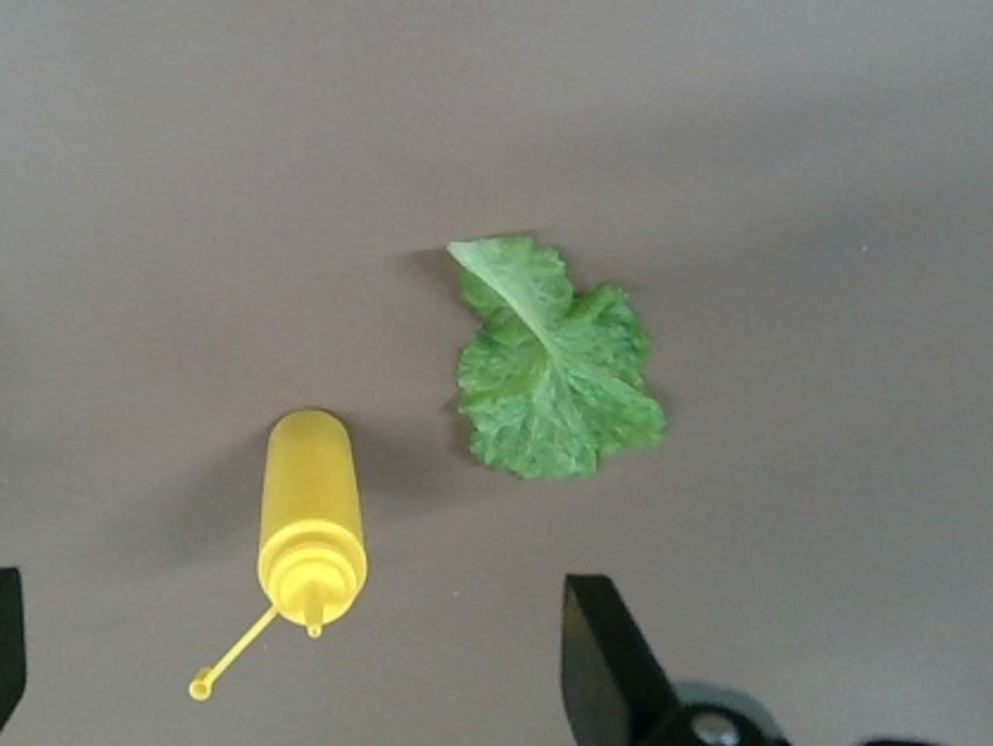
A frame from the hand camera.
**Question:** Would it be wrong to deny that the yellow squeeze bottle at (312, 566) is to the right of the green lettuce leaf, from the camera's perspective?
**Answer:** no

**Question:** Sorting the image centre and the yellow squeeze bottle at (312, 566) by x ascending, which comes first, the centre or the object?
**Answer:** the object

